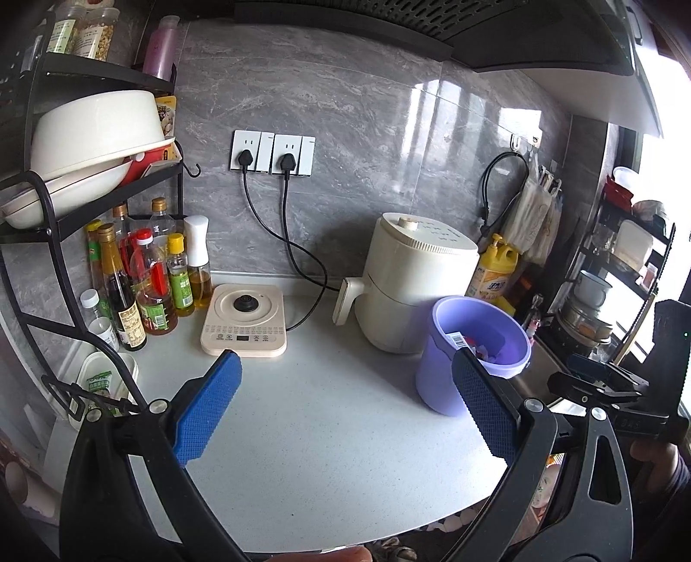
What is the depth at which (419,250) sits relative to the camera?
43.8 cm

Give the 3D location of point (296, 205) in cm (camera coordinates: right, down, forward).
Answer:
(-11.0, -16.1, 58.1)

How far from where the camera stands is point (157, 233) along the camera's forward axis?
17.31 inches

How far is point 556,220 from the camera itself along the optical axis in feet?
2.163

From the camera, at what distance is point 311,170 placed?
54.7 centimetres

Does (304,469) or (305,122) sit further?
(305,122)

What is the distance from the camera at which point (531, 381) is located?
656 millimetres

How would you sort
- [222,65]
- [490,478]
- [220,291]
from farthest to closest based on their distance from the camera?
[220,291] → [222,65] → [490,478]

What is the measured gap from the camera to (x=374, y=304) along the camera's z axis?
1.762ft

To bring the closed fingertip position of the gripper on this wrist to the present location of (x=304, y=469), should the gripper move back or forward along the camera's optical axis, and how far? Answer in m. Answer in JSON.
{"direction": "forward", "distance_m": 0.174}

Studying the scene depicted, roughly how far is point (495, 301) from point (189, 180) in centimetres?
93.7

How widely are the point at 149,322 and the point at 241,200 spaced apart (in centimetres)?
33.1

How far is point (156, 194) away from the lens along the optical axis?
1.543 feet

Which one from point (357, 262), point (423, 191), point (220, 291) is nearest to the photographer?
point (220, 291)

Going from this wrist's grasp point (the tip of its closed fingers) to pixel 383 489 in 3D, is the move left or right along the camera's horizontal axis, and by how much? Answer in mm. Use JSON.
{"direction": "right", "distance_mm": 56}

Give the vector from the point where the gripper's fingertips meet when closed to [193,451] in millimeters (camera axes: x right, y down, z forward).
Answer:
(-50, 23, -67)

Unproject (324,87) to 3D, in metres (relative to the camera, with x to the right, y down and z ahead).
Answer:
(-0.044, -0.398, 0.456)

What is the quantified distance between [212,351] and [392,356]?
1.201ft

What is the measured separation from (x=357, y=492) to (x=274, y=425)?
0.166 meters

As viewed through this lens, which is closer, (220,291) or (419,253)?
(419,253)

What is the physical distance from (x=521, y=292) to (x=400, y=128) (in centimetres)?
68.9

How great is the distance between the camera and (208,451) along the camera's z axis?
28.8cm

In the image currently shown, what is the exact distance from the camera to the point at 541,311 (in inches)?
29.05

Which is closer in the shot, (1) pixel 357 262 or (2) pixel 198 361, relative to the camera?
(2) pixel 198 361

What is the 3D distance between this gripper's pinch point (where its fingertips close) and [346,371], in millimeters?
391

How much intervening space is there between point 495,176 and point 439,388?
60.2 cm

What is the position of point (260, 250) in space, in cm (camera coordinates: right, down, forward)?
(-20.4, -6.4, 61.5)
